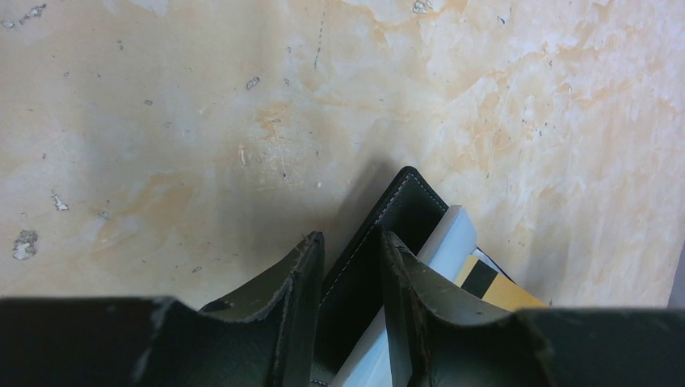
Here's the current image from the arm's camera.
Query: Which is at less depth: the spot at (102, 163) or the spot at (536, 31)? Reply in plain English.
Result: Looking at the spot at (102, 163) and the spot at (536, 31), what sits nearer the lens is the spot at (102, 163).
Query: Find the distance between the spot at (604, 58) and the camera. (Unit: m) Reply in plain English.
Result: In this image, the depth of the spot at (604, 58) is roughly 0.247 m.
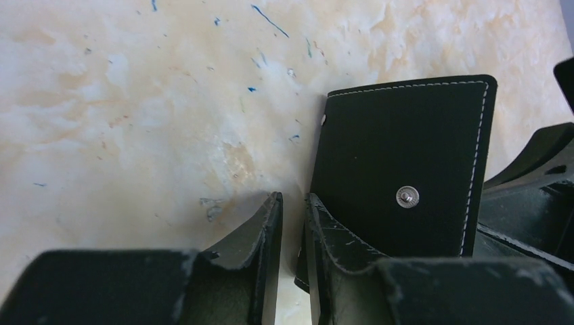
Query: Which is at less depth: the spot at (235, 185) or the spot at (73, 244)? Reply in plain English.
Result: Looking at the spot at (235, 185) and the spot at (73, 244), what sits nearer the lens is the spot at (73, 244).
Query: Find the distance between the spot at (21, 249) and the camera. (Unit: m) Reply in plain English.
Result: In this image, the depth of the spot at (21, 249) is roughly 0.105 m.
